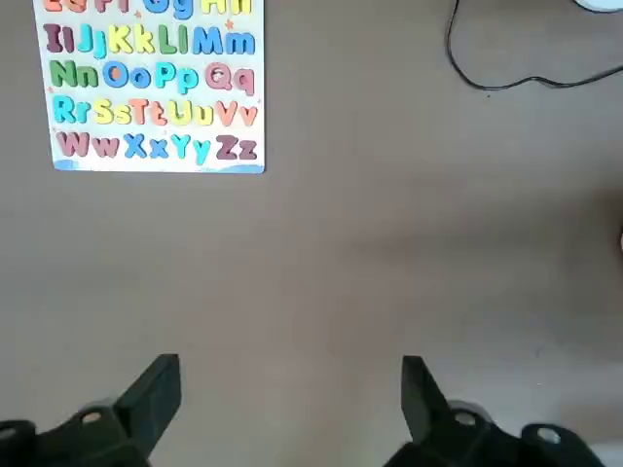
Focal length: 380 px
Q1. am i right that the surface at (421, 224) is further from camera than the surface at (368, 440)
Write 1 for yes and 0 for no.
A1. 0

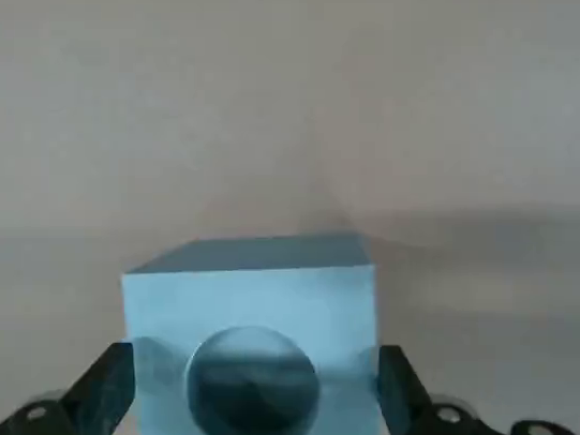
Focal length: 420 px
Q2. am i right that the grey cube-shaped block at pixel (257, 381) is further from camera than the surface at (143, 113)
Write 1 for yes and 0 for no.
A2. 0

